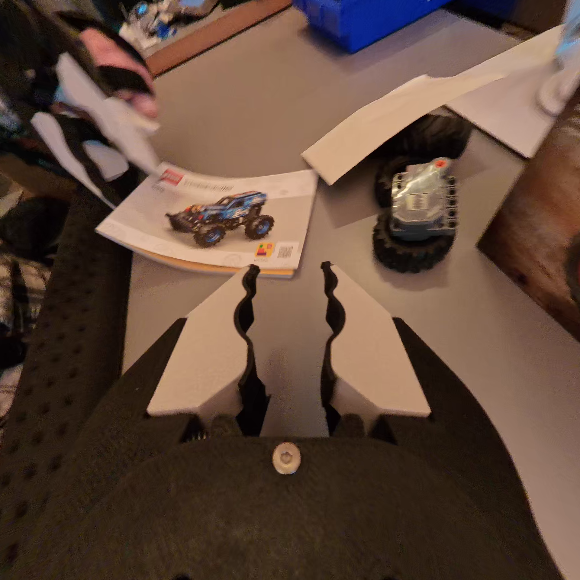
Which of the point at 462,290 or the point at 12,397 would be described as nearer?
the point at 462,290

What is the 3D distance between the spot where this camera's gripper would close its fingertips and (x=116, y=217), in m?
0.210

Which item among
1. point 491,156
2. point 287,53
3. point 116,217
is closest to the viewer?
point 491,156

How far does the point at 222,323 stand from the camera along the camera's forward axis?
0.089 m

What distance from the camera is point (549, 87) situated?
219 mm

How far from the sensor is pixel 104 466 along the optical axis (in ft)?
0.168

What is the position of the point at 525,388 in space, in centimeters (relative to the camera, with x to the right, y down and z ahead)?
(13.3, 5.6, 13.8)

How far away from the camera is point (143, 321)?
23.7 centimetres

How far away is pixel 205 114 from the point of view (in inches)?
15.73

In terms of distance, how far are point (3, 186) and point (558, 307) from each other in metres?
3.222

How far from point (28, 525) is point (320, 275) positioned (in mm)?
262

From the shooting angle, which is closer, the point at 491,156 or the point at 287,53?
the point at 491,156

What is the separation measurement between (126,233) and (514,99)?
0.397 metres

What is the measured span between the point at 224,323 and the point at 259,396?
0.108 meters

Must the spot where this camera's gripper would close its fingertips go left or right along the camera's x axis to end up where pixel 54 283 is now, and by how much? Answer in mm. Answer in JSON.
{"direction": "left", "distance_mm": 262}

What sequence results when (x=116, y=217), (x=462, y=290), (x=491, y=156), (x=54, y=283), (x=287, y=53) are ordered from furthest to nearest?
(x=287, y=53) → (x=54, y=283) → (x=116, y=217) → (x=491, y=156) → (x=462, y=290)

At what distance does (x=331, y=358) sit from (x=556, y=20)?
46.7 cm

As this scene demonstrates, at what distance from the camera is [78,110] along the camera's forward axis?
237 mm

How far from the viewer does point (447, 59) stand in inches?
11.47

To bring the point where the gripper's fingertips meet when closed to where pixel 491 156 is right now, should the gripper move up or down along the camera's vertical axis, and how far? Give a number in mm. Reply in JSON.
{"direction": "up", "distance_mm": 102}

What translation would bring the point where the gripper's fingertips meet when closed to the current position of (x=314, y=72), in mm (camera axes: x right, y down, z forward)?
(36, -313, 213)

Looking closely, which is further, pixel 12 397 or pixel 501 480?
pixel 12 397

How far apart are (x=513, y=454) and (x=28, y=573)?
18.6 centimetres

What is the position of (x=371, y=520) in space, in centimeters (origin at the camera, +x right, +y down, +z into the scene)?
(1.4, 4.0, 4.2)

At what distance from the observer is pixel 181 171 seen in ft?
1.044

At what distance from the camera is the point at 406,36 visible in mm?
339

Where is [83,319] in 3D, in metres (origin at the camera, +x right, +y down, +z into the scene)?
(-0.198, 0.028, 0.233)
